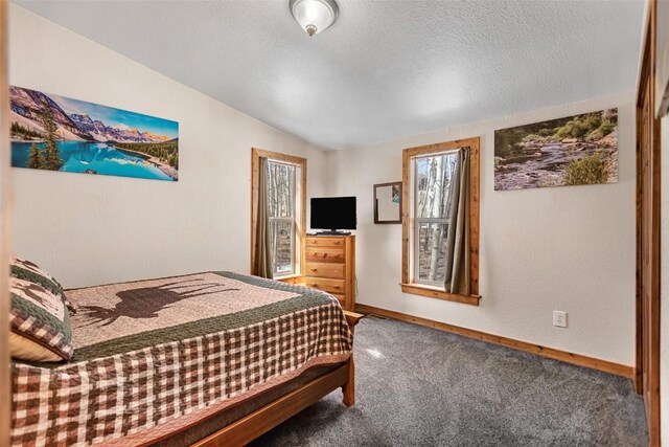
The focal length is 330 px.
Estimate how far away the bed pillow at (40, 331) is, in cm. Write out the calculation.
Edges: (32, 282), (32, 361)
Actual size ≈ 26.2 cm
Size in the image = 361 − 282 = 79 px
Distance from the camera = focal length × actual size ÷ size in the image = 330 × 26.2 ÷ 79 = 109.4 cm
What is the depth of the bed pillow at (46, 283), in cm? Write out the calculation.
Edges: (11, 268), (76, 306)
Actual size ≈ 37.2 cm
Size in the image = √((76 − 11)² + (306 − 268)²) = 75 px
Distance from the camera = focal length × actual size ÷ size in the image = 330 × 37.2 ÷ 75 = 163.7 cm
